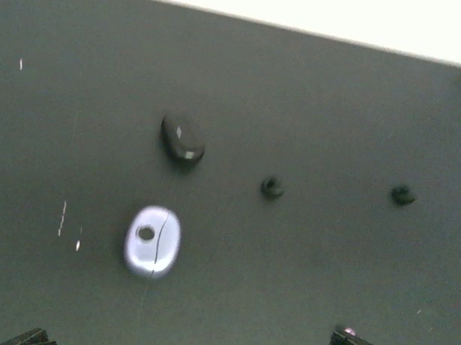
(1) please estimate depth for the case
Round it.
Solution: 28cm
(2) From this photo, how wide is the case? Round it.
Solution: 5cm
